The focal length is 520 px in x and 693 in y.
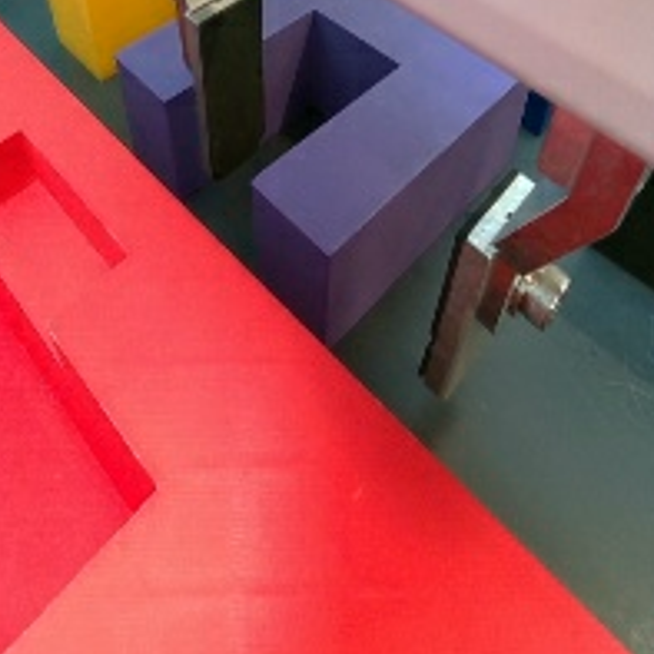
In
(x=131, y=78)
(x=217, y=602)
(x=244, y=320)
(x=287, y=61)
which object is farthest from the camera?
(x=287, y=61)

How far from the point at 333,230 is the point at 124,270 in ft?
0.19

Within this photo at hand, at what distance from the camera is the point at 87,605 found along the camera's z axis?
0.06 metres

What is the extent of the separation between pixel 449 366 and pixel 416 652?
64mm

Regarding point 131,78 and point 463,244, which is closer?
point 463,244

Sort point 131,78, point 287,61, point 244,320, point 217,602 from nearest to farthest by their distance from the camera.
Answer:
point 217,602 → point 244,320 → point 131,78 → point 287,61

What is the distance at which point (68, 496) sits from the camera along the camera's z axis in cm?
11.6

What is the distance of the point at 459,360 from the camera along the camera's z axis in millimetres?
121

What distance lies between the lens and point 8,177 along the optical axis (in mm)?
110

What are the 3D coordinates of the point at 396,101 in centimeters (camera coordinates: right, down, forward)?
(2.1, -5.2, 16.1)

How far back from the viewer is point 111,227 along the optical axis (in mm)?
95

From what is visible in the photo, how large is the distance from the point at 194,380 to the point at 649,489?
0.390 ft

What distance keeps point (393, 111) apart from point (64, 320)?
10.9 cm

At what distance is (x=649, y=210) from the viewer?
0.525 ft

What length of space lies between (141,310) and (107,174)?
0.03m

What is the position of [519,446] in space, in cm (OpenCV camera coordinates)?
(5.1, 2.4, 13.9)

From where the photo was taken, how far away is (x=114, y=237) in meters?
0.09

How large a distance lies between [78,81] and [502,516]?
0.20 m

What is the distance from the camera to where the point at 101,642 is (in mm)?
60

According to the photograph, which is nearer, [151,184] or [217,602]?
[217,602]

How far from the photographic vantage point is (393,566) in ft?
0.22

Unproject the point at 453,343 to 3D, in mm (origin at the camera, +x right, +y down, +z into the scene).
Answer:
(27, 3, 115)

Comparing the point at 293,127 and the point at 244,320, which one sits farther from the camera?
the point at 293,127
